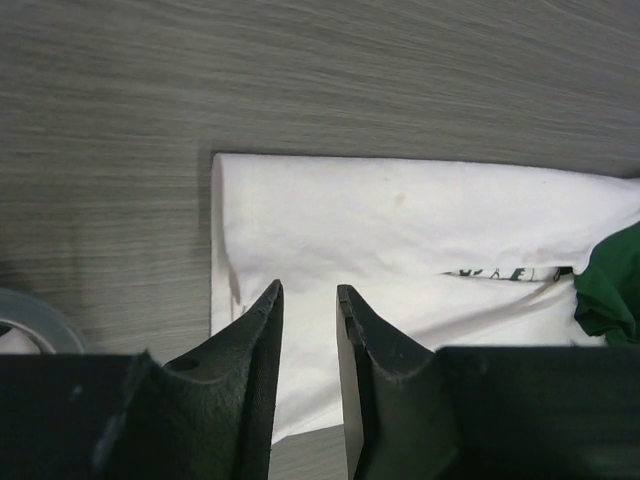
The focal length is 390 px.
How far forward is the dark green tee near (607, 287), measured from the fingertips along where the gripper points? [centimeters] 15.7 cm
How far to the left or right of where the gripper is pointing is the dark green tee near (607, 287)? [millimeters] right: 328 mm
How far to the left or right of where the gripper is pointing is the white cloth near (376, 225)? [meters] right: 0.049 m
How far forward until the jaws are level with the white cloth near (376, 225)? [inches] 5.1 in
